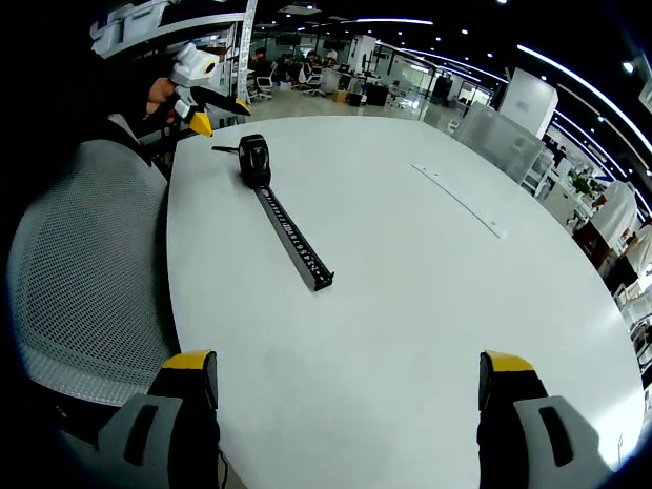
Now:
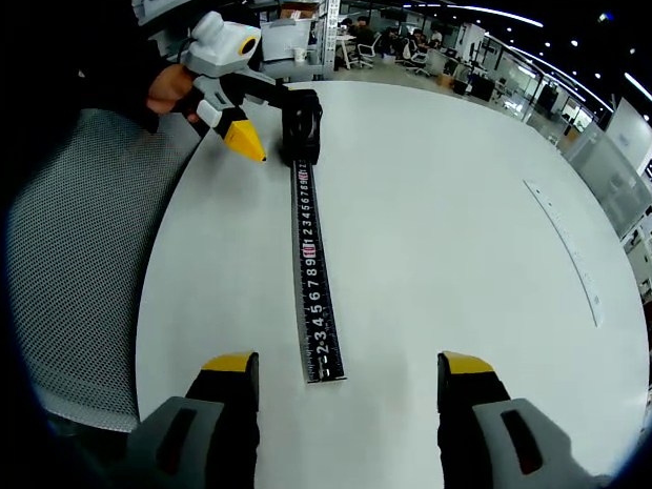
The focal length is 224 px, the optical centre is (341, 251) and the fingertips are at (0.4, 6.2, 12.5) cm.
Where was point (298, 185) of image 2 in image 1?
[265, 199]
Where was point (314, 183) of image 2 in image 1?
[276, 197]
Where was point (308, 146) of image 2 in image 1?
[263, 173]
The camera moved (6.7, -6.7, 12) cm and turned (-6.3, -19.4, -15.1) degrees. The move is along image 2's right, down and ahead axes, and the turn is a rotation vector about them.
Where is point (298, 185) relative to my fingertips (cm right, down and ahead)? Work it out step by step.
Match in image 1: (265, 199)
Lens distortion: too large to triangulate
Depth by eye: about 22.3 cm
Right of the camera: about -4.5 cm
Down from the camera: about -6.8 cm
Offset = (right, down, depth) - fingertips = (-4.5, -6.8, 22.3) - (0.4, 6.2, 12.5) = (-4.9, -13.0, 9.8) cm
Would the fingertips close on that exact spot? no
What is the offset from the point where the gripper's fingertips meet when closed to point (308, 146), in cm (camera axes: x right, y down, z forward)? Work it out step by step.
Match in image 1: (263, 173)
Lens distortion: too large to triangulate
Depth by eye: about 23.5 cm
Right of the camera: about -3.8 cm
Down from the camera: about -12.0 cm
Offset = (right, down, depth) - fingertips = (-3.8, -12.0, 23.5) - (0.4, 6.2, 12.5) = (-4.2, -18.2, 11.0) cm
Would the fingertips close on that exact spot? no
